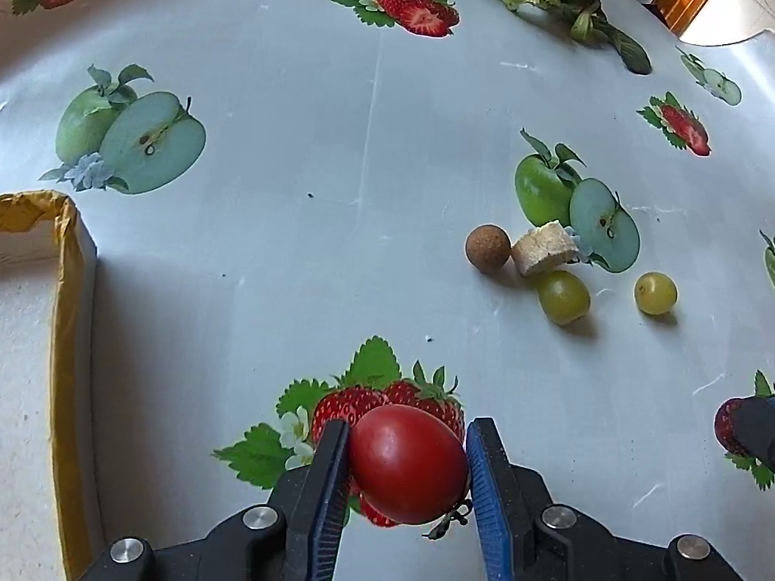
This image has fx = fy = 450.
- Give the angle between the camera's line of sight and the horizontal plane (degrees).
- 64 deg
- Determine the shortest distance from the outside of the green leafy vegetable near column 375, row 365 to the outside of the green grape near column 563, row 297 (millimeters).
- 76 mm
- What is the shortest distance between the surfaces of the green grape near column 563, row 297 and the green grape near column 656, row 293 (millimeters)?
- 46 mm
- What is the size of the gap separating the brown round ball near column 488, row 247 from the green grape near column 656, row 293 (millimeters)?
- 85 mm
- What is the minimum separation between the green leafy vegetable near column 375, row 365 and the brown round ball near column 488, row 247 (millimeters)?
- 55 mm
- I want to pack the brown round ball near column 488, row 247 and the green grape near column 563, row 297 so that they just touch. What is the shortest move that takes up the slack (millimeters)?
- 21 mm
